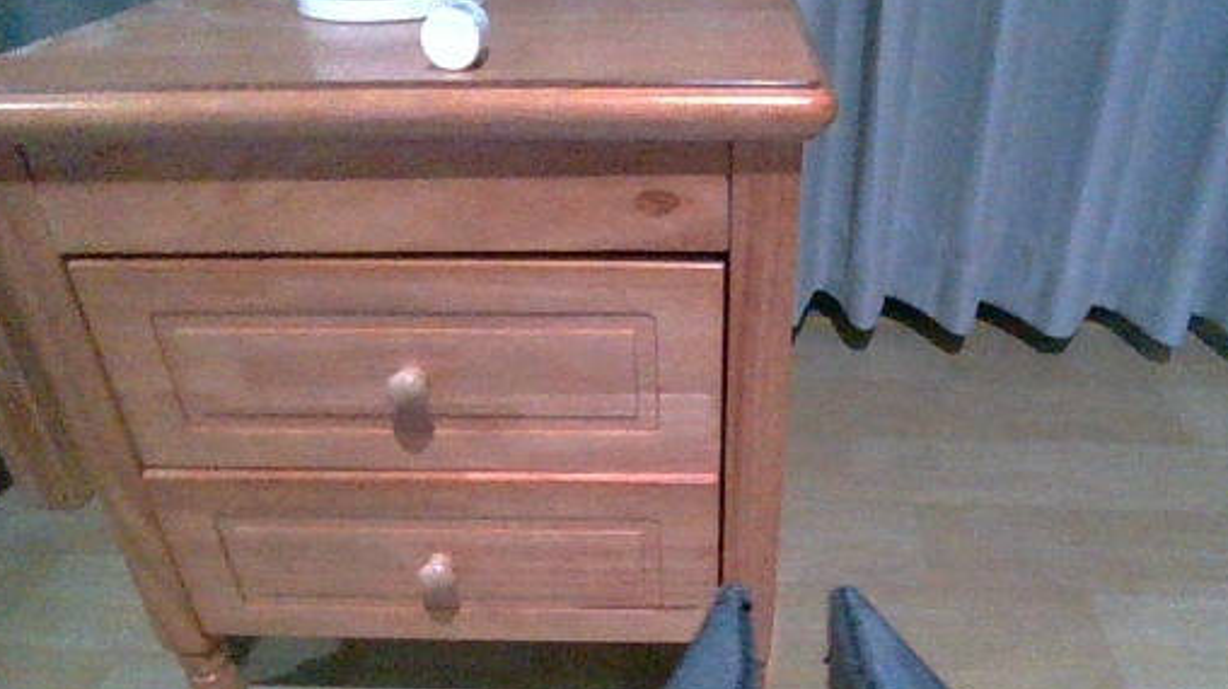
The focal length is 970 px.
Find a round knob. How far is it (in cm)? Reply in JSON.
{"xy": [404, 388], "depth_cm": 58.7}
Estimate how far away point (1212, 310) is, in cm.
126.9
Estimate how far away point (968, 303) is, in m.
1.234
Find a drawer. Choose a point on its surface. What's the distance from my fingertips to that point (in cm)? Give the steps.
Where the fingertips would meet: at (779, 621), depth ≈ 10.0 cm
Drawer: at (245, 363), depth ≈ 58.9 cm
Forward = object depth - fingertip depth = 58.9 - 10.0 = 48.9 cm
Right of the fingertips ≈ -29.0 cm
Down from the fingertips ≈ -4.8 cm
Distance = sqrt(forward^2 + right^2 + down^2) = sqrt(48.9^2 + (-29.0)^2 + (-4.8)^2) = 57.1 cm
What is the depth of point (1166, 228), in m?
1.208
